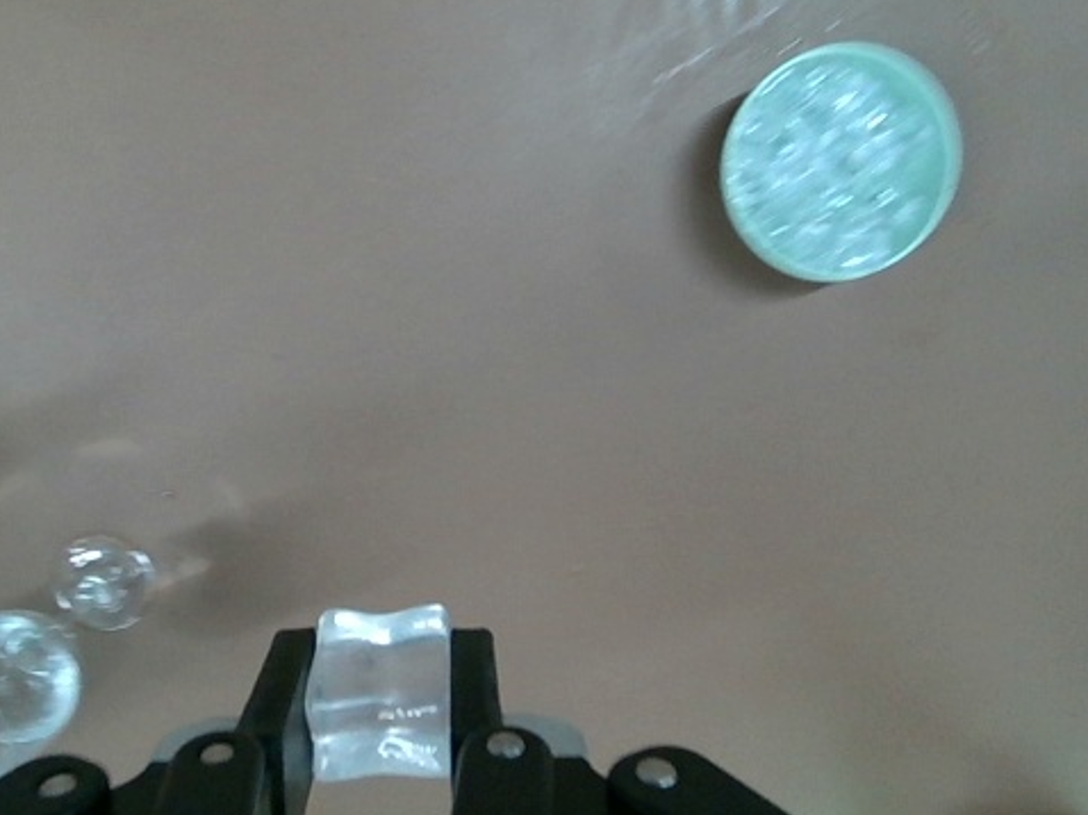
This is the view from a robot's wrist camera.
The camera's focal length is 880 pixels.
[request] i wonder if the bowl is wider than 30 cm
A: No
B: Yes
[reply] A
